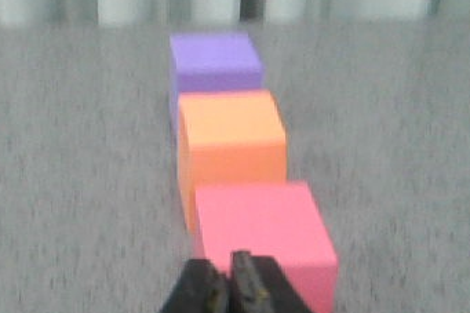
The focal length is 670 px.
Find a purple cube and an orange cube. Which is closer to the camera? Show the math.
Purple cube: pixel (208, 61), depth ≈ 47.8 cm
Orange cube: pixel (233, 137), depth ≈ 38.8 cm
Depths: 38.8 < 47.8
Closer to the camera: orange cube
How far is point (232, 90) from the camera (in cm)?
48.1
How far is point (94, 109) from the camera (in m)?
0.534
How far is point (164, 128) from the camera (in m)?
0.515
